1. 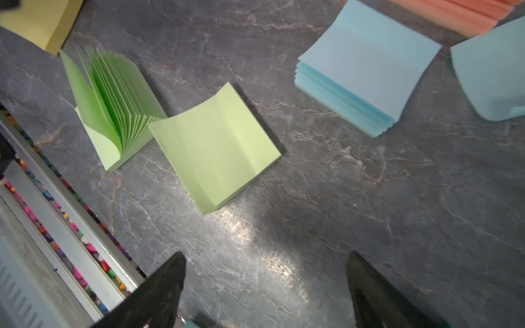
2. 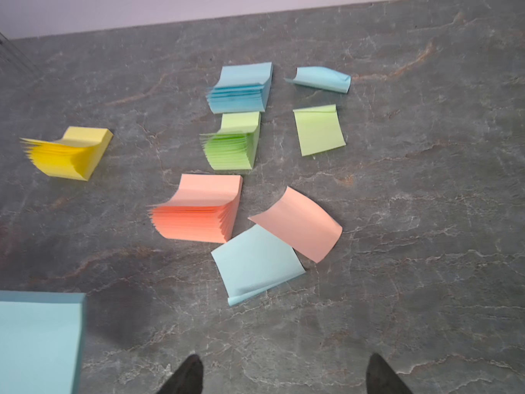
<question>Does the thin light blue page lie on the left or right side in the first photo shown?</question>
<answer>right</answer>
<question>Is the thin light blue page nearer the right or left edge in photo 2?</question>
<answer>left</answer>
